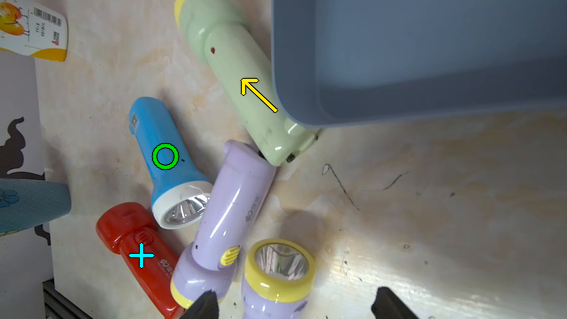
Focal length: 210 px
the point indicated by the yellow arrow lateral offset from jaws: left by 0.03 metres
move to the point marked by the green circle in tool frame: left by 0.11 metres, up by 0.03 metres and forward by 0.11 metres
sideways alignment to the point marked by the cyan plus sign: left by 0.15 metres
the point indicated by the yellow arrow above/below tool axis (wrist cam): up by 0.08 metres
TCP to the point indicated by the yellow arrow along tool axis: 0.08 metres
